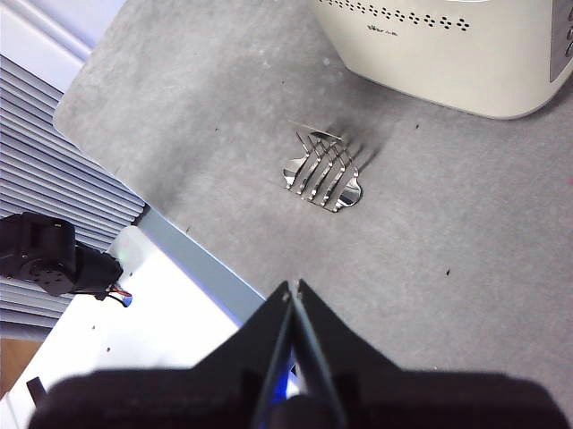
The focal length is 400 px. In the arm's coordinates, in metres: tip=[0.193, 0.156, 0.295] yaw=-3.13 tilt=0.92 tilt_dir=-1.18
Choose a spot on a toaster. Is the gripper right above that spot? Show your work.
Toaster: at (492, 58)
Where the gripper would land: (435, 379)
Error right in the picture: about 0.092 m
Error up in the picture: about 0.219 m
Picture right, in the arm's axes = (cos(yaw), sin(yaw)) = (cos(-3.13), sin(-3.13)) = (-1.000, -0.012)
Picture up, in the arm's axes = (-sin(yaw), cos(yaw)) = (0.012, -1.000)
Move = error right * picture right + error up * picture up = 0.092 * (-1.000, -0.012) + 0.219 * (0.012, -1.000) = (-0.089, -0.220) m
Target = tip + move = (0.193, 0.156) + (-0.089, -0.220) = (0.104, -0.064) m
Distance to move = sqrt((-0.089)^2 + (-0.220)^2) = 0.237 m
Lined up (within 0.02 m)? 0.237 >= 0.02, so no
